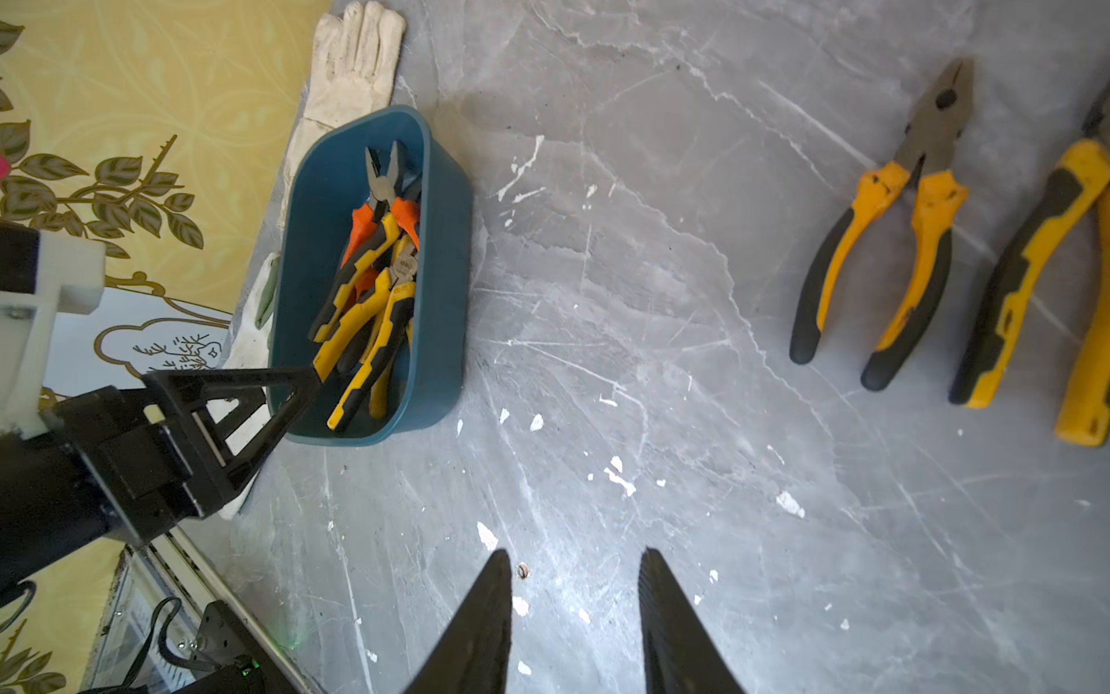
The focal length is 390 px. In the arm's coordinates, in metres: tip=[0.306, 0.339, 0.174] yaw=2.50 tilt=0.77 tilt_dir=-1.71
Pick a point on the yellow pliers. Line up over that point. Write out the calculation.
Yellow pliers: at (922, 157)
Spot straight below the gripper: (679, 487)
Error right in the image ≈ 0.135 m
Error up in the image ≈ 0.165 m
Image right, in the arm's axes = (cos(yaw), sin(yaw)) = (cos(2.50), sin(2.50)) = (-0.801, 0.598)
Image up, in the arm's axes = (-sin(yaw), cos(yaw)) = (-0.598, -0.801)
Move = error right * image right + error up * image up = 0.135 * (-0.801, 0.598) + 0.165 * (-0.598, -0.801) = (-0.207, -0.051) m
New position = tip + move = (0.306, 0.339) + (-0.207, -0.051) = (0.099, 0.288) m
Length of the move = sqrt((-0.207)^2 + (-0.051)^2) = 0.213 m
Lined up before the move (within 0.02 m)? 0.213 >= 0.02, so no
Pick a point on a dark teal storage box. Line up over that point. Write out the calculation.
Dark teal storage box: at (329, 184)
Spot straight below the gripper: (679, 487)
Error right in the image ≈ -0.285 m
Error up in the image ≈ 0.231 m
Image right, in the arm's axes = (cos(yaw), sin(yaw)) = (cos(2.50), sin(2.50)) = (-0.801, 0.598)
Image up, in the arm's axes = (-sin(yaw), cos(yaw)) = (-0.598, -0.801)
Move = error right * image right + error up * image up = -0.285 * (-0.801, 0.598) + 0.231 * (-0.598, -0.801) = (0.090, -0.355) m
New position = tip + move = (0.306, 0.339) + (0.090, -0.355) = (0.396, -0.016) m
Length of the move = sqrt(0.090^2 + (-0.355)^2) = 0.366 m
Lined up before the move (within 0.02 m)? 0.366 >= 0.02, so no
